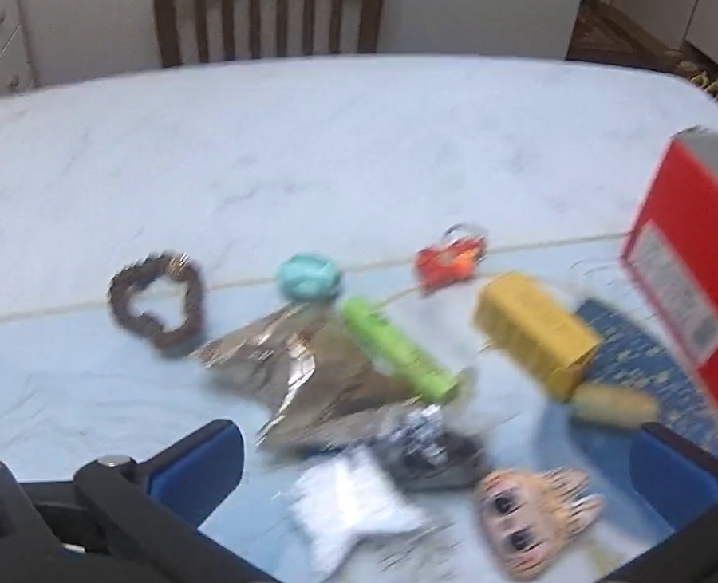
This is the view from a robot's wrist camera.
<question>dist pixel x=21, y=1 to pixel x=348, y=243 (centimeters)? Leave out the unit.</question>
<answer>106.4</answer>
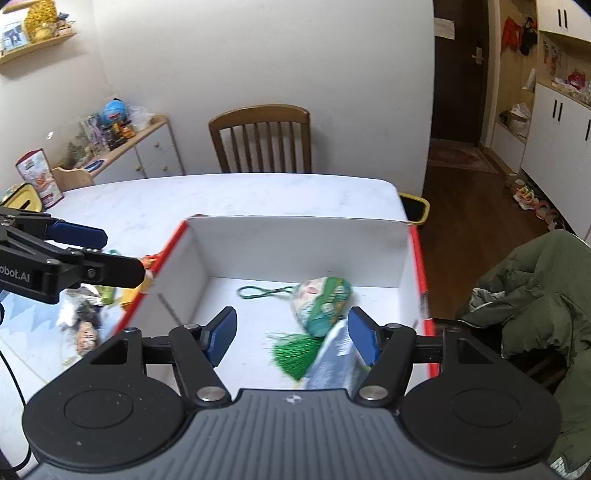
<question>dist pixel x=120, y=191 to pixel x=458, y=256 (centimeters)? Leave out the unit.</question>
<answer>160.9</answer>
